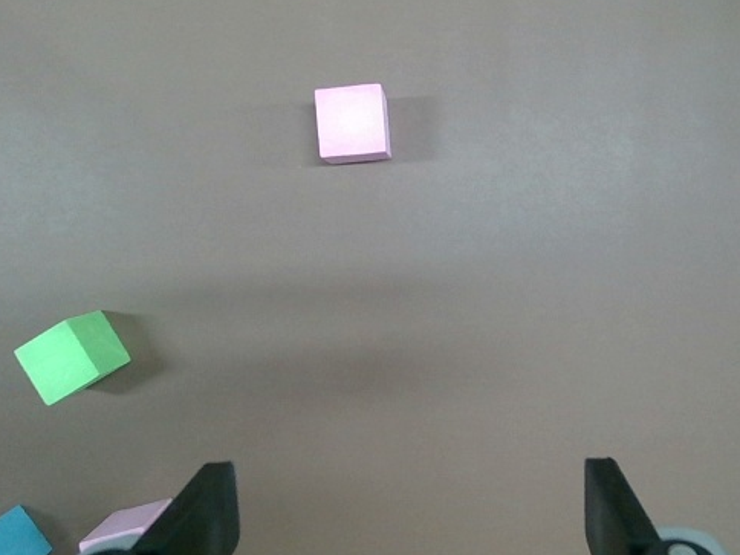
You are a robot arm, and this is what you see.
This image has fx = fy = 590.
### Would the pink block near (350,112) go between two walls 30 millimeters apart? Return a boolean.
False

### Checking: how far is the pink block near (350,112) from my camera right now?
Around 532 millimeters.

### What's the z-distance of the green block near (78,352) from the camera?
Around 538 millimeters.

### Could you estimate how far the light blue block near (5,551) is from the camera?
Around 566 millimeters.

